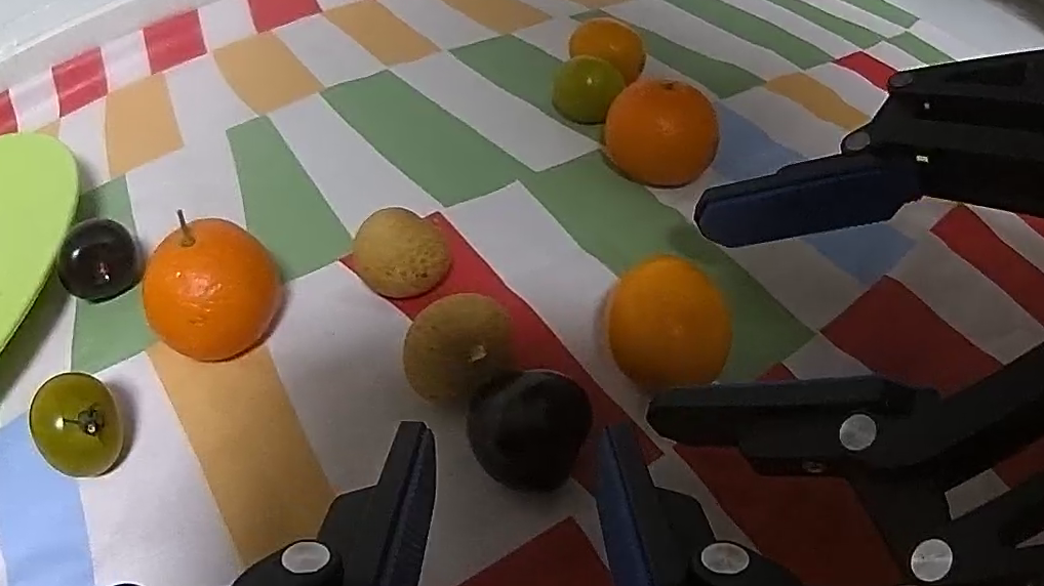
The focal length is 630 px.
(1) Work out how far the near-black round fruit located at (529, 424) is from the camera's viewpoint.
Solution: Depth: 0.129 m.
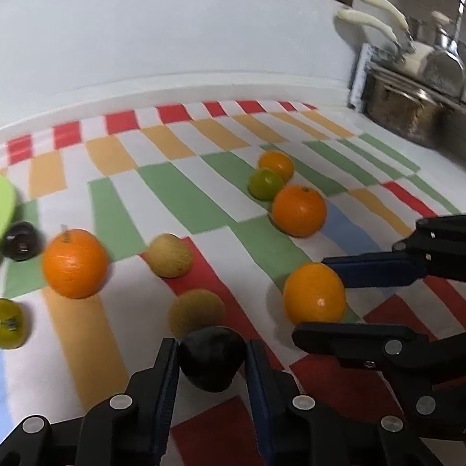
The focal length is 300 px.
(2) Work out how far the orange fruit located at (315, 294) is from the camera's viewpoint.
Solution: Depth: 0.131 m.
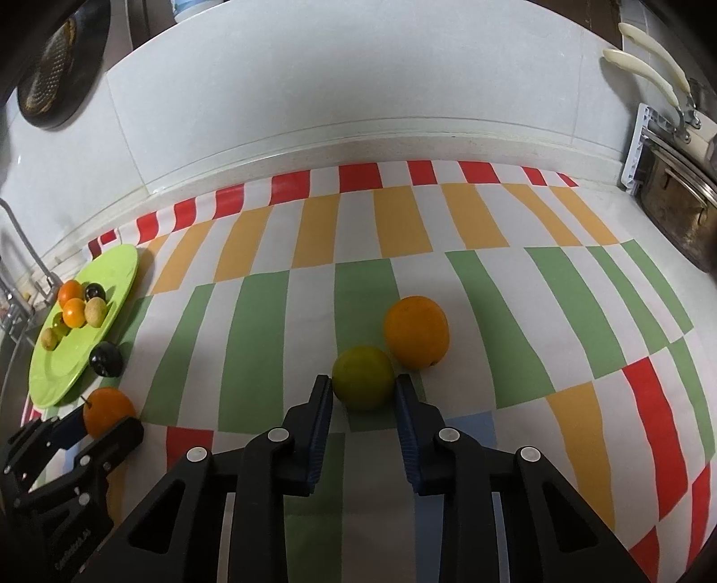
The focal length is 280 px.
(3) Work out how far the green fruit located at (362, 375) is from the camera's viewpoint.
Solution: Depth: 0.110 m.
